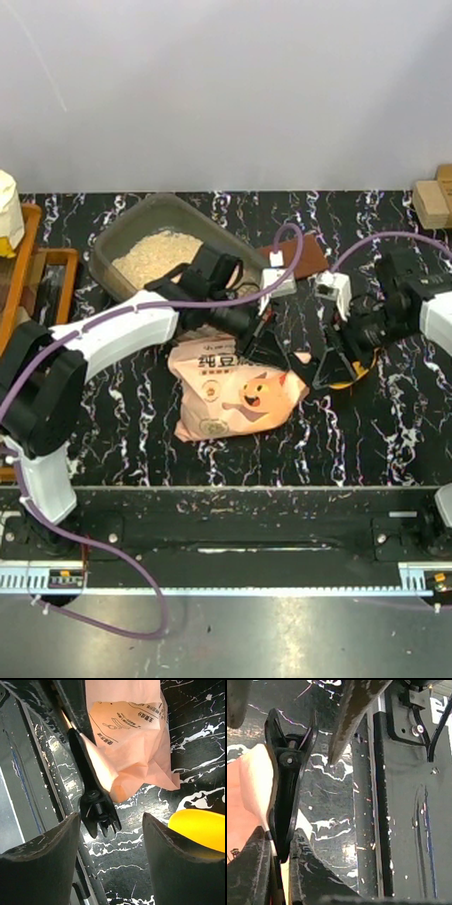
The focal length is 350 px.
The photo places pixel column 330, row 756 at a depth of 17.4 cm.
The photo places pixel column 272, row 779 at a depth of 13.8 cm.
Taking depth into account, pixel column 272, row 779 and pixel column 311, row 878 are 5.9 cm apart.
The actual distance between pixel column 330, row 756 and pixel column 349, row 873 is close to 19.2 cm.
